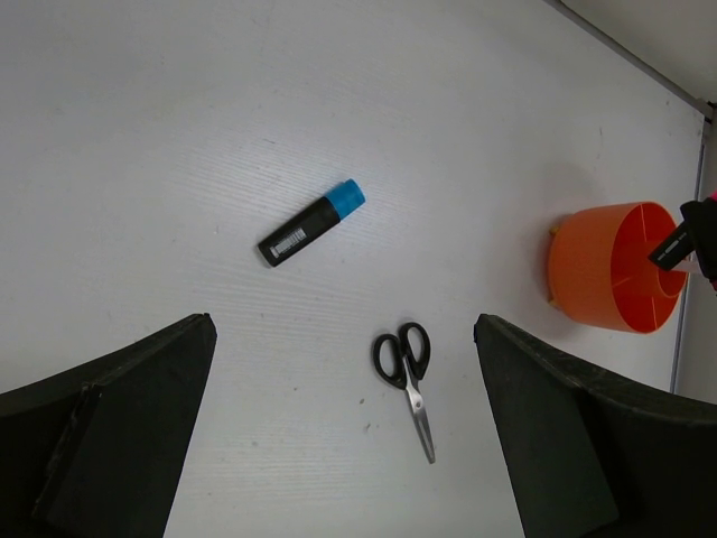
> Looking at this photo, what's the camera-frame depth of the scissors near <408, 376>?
approx. 0.442 metres
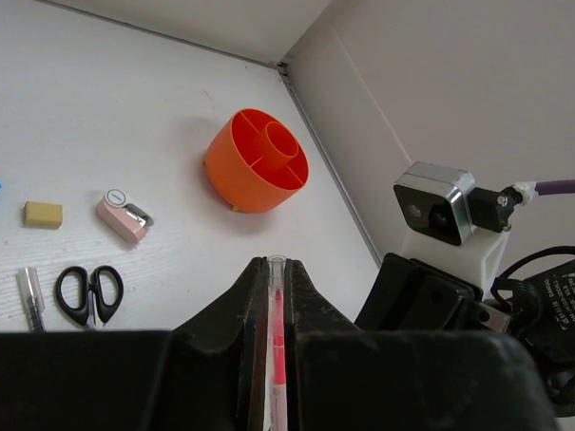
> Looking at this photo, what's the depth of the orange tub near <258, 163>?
approx. 0.539 metres
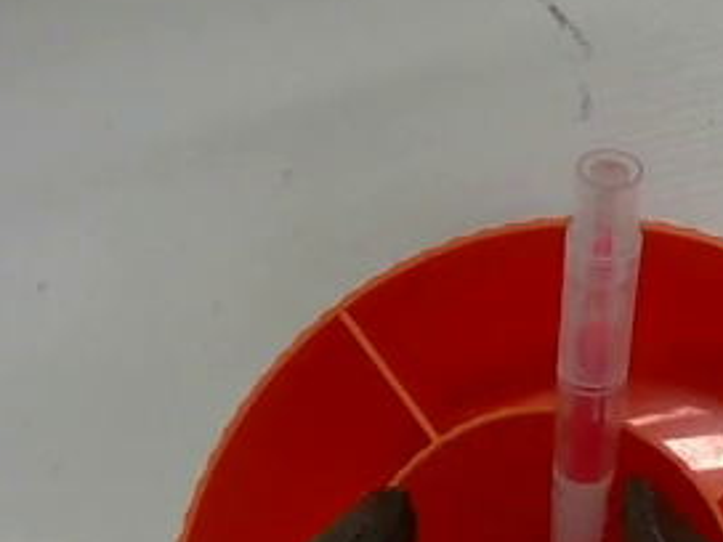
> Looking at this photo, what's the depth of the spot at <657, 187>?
approx. 0.296 metres
